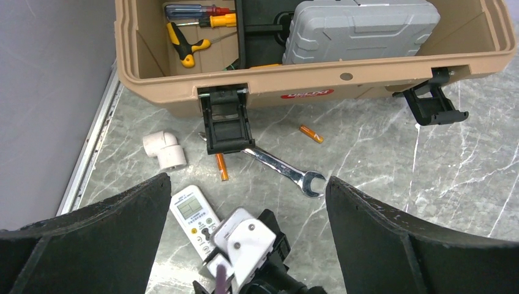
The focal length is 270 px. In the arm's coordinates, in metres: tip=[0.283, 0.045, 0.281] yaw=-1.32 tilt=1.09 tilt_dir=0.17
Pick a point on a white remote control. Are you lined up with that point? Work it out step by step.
White remote control: pixel (190, 207)
Where the gripper would land if it went straight down: (228, 194)
Error right in the image ≈ -0.056 m
Error up in the image ≈ -0.021 m
Image right, in the arm's axes = (cos(yaw), sin(yaw)) = (cos(-1.32), sin(-1.32)) = (0.248, -0.969)
Image up, in the arm's axes = (-sin(yaw), cos(yaw)) = (0.969, 0.248)
Move = error right * image right + error up * image up = -0.056 * (0.248, -0.969) + (-0.021) * (0.969, 0.248) = (-0.034, 0.049) m
Target = tip + move = (0.283, 0.045) + (-0.034, 0.049) = (0.249, 0.094) m
Distance to move = sqrt((-0.034)^2 + 0.049^2) = 0.060 m
Lined up (within 0.02 m)? 0.060 >= 0.02, so no
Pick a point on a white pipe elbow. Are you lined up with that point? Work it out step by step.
White pipe elbow: pixel (163, 148)
Where the gripper would land if it went straight down: (228, 194)
Error right in the image ≈ -0.097 m
Error up in the image ≈ 0.062 m
Image right, in the arm's axes = (cos(yaw), sin(yaw)) = (cos(-1.32), sin(-1.32)) = (0.248, -0.969)
Image up, in the arm's axes = (-sin(yaw), cos(yaw)) = (0.969, 0.248)
Move = error right * image right + error up * image up = -0.097 * (0.248, -0.969) + 0.062 * (0.969, 0.248) = (0.036, 0.109) m
Target = tip + move = (0.283, 0.045) + (0.036, 0.109) = (0.319, 0.154) m
Distance to move = sqrt(0.036^2 + 0.109^2) = 0.115 m
Lined up (within 0.02 m)? 0.115 >= 0.02, so no
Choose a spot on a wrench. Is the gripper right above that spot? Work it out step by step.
Wrench: pixel (302, 177)
Where the gripper would land if it went straight down: (228, 194)
Error right in the image ≈ 0.115 m
Error up in the image ≈ 0.027 m
Image right, in the arm's axes = (cos(yaw), sin(yaw)) = (cos(-1.32), sin(-1.32)) = (0.248, -0.969)
Image up, in the arm's axes = (-sin(yaw), cos(yaw)) = (0.969, 0.248)
Move = error right * image right + error up * image up = 0.115 * (0.248, -0.969) + 0.027 * (0.969, 0.248) = (0.055, -0.105) m
Target = tip + move = (0.283, 0.045) + (0.055, -0.105) = (0.338, -0.060) m
Distance to move = sqrt(0.055^2 + (-0.105)^2) = 0.119 m
Lined up (within 0.02 m)? 0.119 >= 0.02, so no
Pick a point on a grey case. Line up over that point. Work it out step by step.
Grey case: pixel (344, 30)
Where the gripper would land if it went straight down: (228, 194)
Error right in the image ≈ 0.127 m
Error up in the image ≈ 0.192 m
Image right, in the arm's axes = (cos(yaw), sin(yaw)) = (cos(-1.32), sin(-1.32)) = (0.248, -0.969)
Image up, in the arm's axes = (-sin(yaw), cos(yaw)) = (0.969, 0.248)
Move = error right * image right + error up * image up = 0.127 * (0.248, -0.969) + 0.192 * (0.969, 0.248) = (0.218, -0.075) m
Target = tip + move = (0.283, 0.045) + (0.218, -0.075) = (0.501, -0.030) m
Distance to move = sqrt(0.218^2 + (-0.075)^2) = 0.231 m
Lined up already (within 0.02 m)? 0.231 >= 0.02, so no
